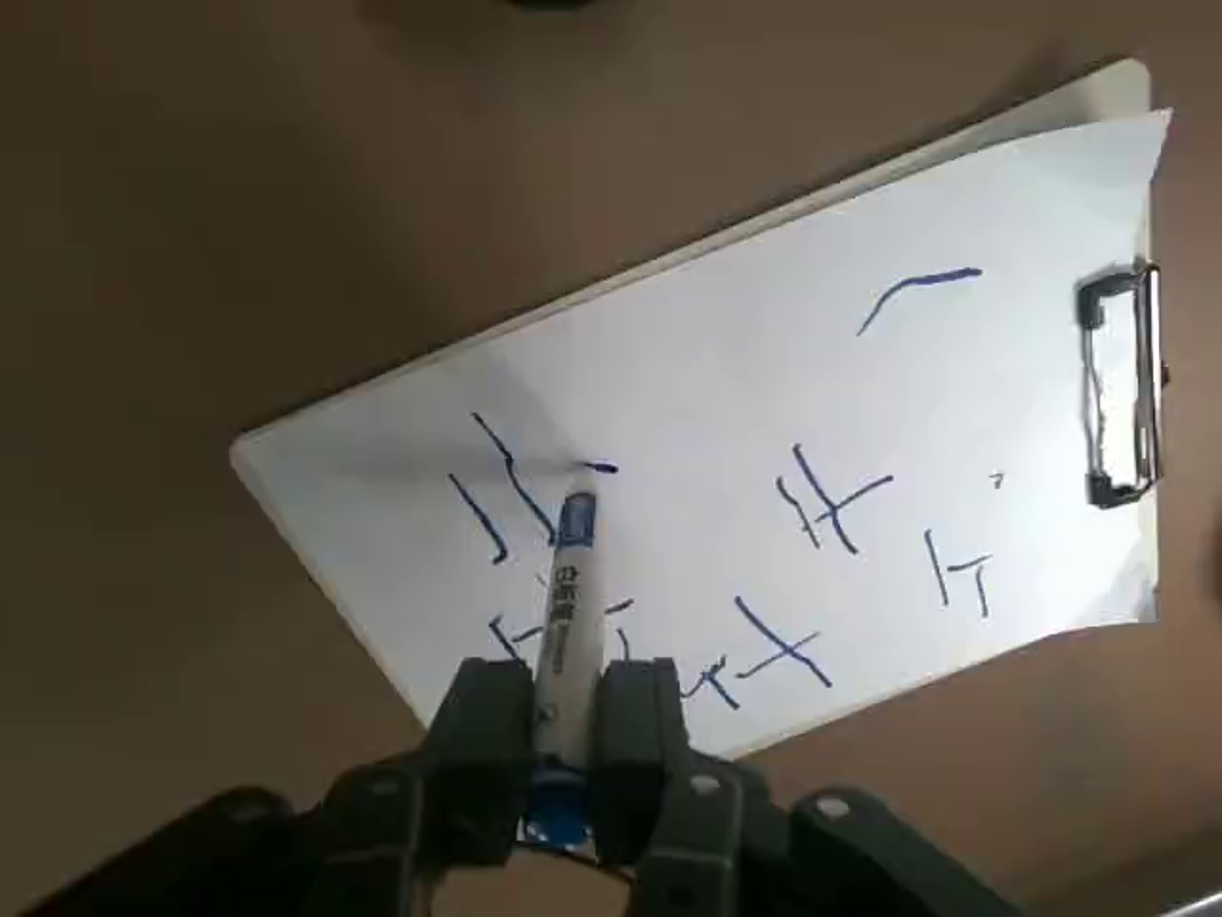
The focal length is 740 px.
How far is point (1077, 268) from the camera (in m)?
0.246
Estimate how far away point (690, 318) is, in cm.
23.5
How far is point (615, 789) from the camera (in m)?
0.111
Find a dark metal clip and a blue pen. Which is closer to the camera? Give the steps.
Dark metal clip: at (1125, 383), depth ~ 26.7 cm
Blue pen: at (569, 619), depth ~ 15.5 cm
Comparison: 15.5 < 26.7
Answer: blue pen
